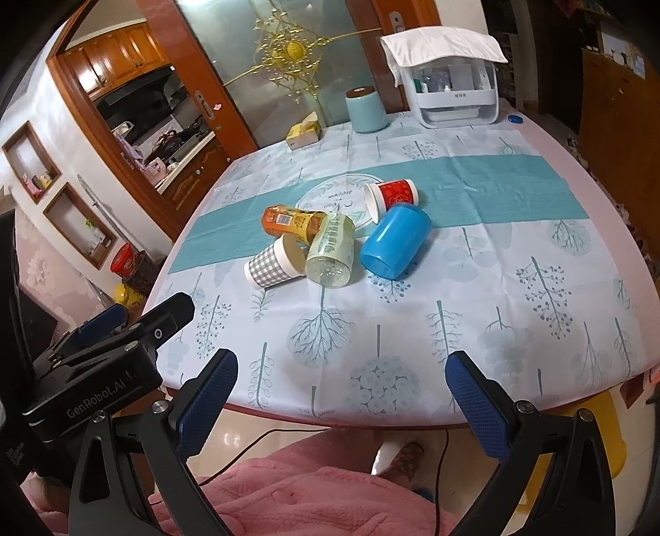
blue plastic cup (x, y): (394, 243)
est. distance the grey checked paper cup at (272, 264) to the surface at (227, 426): 112.8 cm.
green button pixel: Not visible.
3D distance between the red-white paper cup at (392, 198) and the surface at (548, 269): 27.9 cm.
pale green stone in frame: N.
viewer distance to the surface at (425, 306): 32.4 cm.
